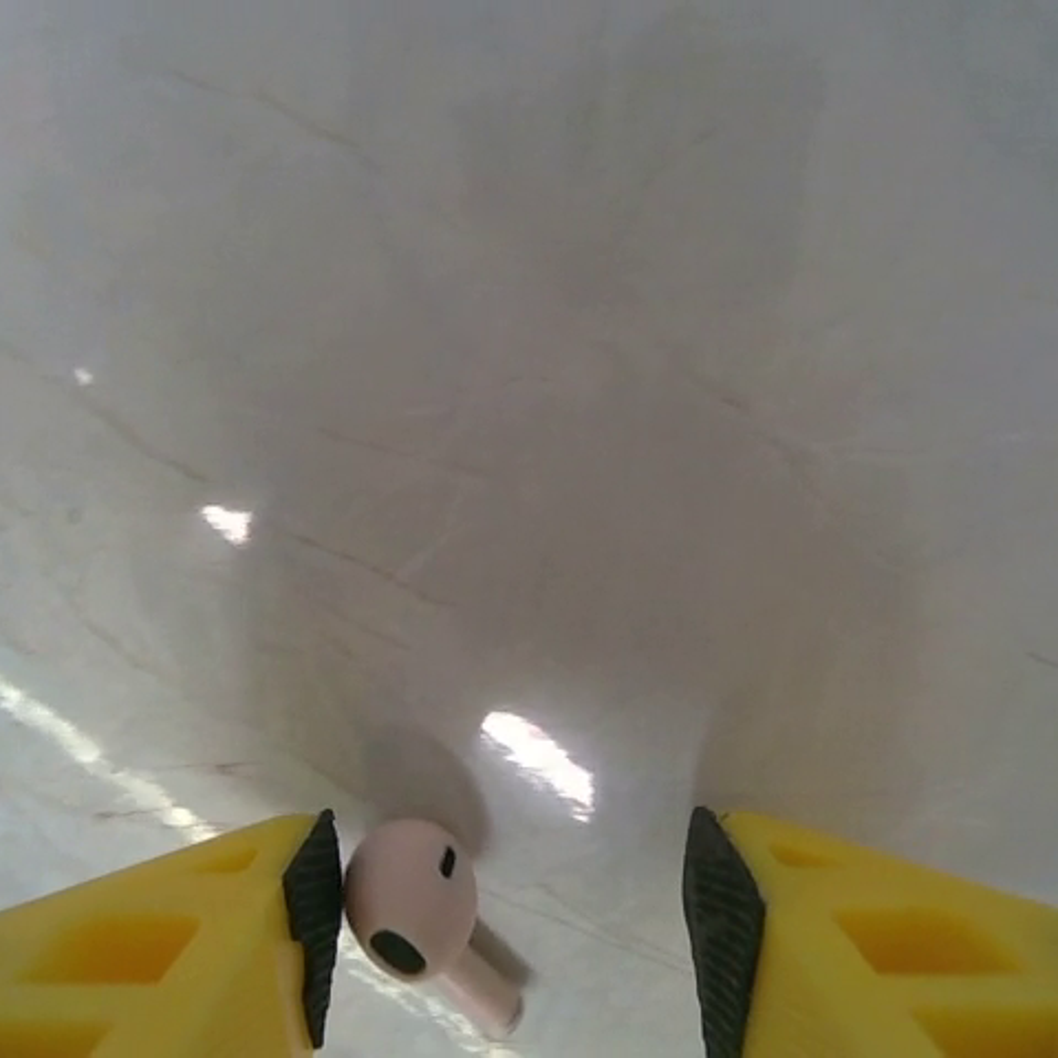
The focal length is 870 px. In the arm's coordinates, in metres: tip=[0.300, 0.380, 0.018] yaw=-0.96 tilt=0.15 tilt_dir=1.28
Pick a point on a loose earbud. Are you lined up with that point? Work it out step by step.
Loose earbud: at (408, 895)
Going straight down, the gripper lands at: (513, 831)
Gap right in the image ≈ -0.009 m
Gap up in the image ≈ 0.000 m
Image right, in the arm's axes = (cos(yaw), sin(yaw)) = (cos(-0.96), sin(-0.96)) = (0.574, -0.819)
Image up, in the arm's axes = (-sin(yaw), cos(yaw)) = (0.819, 0.574)
Move = gap right × image right + gap up × image up = -0.009 × (0.574, -0.819) + 0.000 × (0.819, 0.574) = (-0.005, 0.007) m
New position = tip + move = (0.300, 0.380) + (-0.005, 0.007) = (0.295, 0.387) m
Distance to move = √((-0.005)² + 0.007²) = 0.009 m
Lined up (within 0.02 m)? 0.009 < 0.02, so yes
